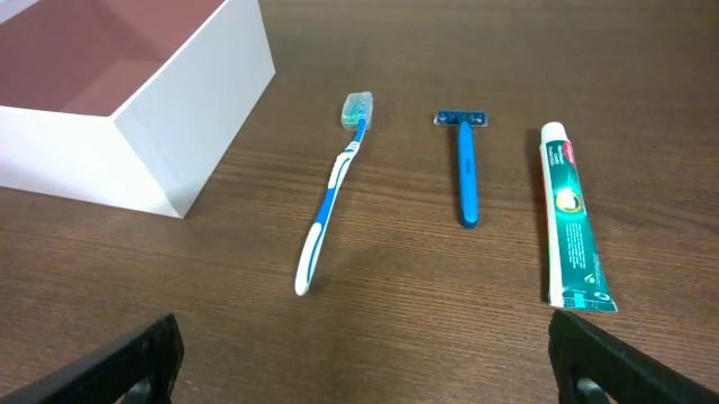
gripper line-up move for the blue razor at [467, 119] = Right: 9.2 cm / up: 0.6 cm
the toothbrush at [357, 102] vs the teal Colgate toothpaste tube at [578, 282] nearest fingers = The teal Colgate toothpaste tube
